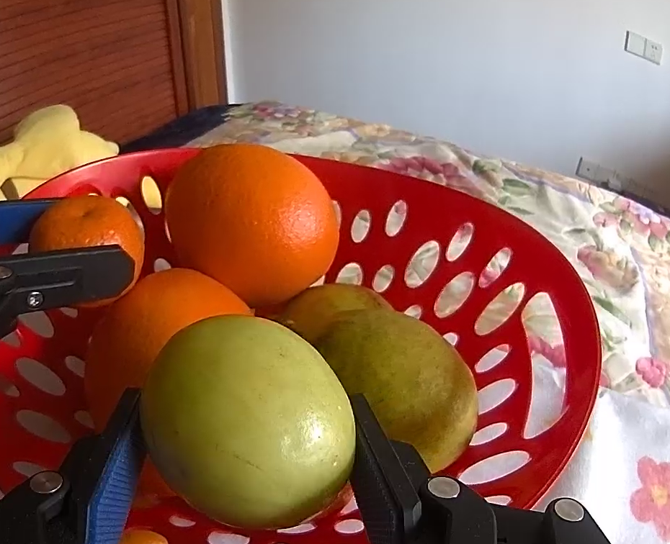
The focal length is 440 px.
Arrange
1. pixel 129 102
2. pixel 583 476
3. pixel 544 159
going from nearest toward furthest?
pixel 583 476 → pixel 129 102 → pixel 544 159

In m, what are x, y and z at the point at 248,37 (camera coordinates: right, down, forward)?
(-0.372, -1.151, 1.932)

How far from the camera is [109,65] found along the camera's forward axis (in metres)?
0.860

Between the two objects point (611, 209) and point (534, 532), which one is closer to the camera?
point (534, 532)

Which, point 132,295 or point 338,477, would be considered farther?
point 132,295

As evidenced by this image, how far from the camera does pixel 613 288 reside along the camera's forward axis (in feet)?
2.523

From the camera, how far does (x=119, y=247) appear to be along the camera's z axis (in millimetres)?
132

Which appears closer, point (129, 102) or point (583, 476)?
point (583, 476)

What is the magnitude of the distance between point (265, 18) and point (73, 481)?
7.149 feet

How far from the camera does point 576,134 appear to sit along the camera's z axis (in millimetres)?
1627

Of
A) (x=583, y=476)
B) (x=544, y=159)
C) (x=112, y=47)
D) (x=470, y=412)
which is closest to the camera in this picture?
(x=470, y=412)

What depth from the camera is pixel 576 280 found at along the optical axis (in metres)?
0.150

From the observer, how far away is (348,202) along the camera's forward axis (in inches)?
9.92

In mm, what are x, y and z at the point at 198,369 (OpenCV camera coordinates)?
(-28, 21, 89)

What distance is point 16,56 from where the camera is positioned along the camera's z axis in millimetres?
627

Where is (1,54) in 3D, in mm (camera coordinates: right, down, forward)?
(-608, -433, 592)

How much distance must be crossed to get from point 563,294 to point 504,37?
5.849 feet

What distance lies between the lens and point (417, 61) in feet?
5.695

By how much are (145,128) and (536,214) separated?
3.275ft

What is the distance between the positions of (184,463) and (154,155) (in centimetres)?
19.0

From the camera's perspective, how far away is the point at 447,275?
0.220 metres

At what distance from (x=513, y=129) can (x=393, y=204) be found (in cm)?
177.6

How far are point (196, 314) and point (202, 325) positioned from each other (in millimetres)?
54
